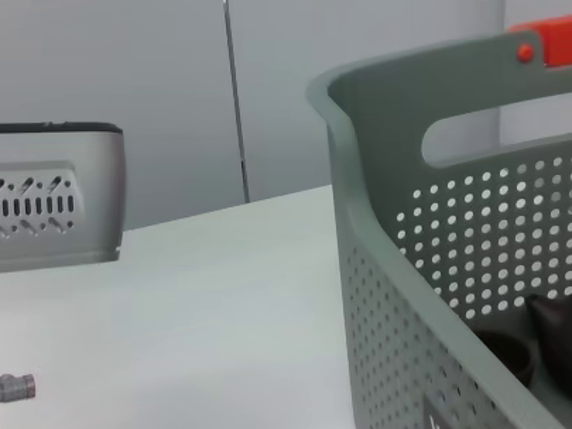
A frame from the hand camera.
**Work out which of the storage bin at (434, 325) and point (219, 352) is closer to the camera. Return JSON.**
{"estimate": "storage bin at (434, 325)"}

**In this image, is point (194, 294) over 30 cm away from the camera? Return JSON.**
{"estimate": true}

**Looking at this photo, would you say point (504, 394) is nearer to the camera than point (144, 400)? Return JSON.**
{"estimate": true}

